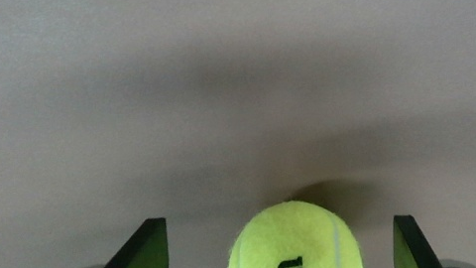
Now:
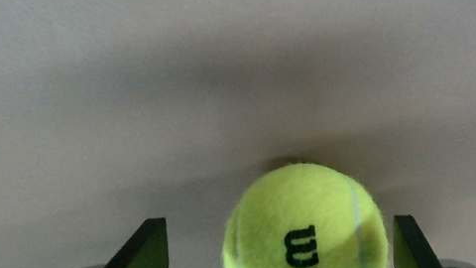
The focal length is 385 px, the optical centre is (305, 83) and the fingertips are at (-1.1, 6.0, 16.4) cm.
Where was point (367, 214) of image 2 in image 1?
[345, 246]
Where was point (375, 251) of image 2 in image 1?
out of view
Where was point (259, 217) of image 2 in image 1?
[257, 250]
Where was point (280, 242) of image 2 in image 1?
out of view
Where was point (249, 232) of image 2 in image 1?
[249, 262]
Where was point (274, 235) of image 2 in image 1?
[269, 265]
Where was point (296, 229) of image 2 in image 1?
[287, 260]
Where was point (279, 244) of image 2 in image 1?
out of view
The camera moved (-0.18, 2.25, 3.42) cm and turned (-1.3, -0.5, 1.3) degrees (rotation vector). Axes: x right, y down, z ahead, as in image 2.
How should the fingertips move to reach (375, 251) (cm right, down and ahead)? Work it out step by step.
Match in image 1: out of view, so can't triangulate
Depth by eye ~ 14.9 cm
Right of the camera = (x - centre x) * depth / focal length = (375 - 305) * 14.9 / 385 = 2.7 cm
Down from the camera = (y - centre y) * depth / focal length = (251 - 83) * 14.9 / 385 = 6.5 cm
From the fingertips = (right, down, depth) - fingertips = (2.7, 6.5, 14.9) - (-1.1, 6.0, 16.4) = (3.8, 0.5, -1.5) cm
Would closing now pinch that exact spot? maybe
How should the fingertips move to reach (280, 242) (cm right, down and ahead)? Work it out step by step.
Match in image 1: out of view, so can't triangulate
Depth by eye ~ 14.4 cm
Right of the camera = (x - centre x) * depth / focal length = (280 - 305) * 14.4 / 385 = -0.9 cm
Down from the camera = (y - centre y) * depth / focal length = (242 - 83) * 14.4 / 385 = 5.9 cm
From the fingertips = (right, down, depth) - fingertips = (-0.9, 5.9, 14.4) - (-1.1, 6.0, 16.4) = (0.2, -0.1, -2.0) cm
Would closing now pinch that exact spot? yes
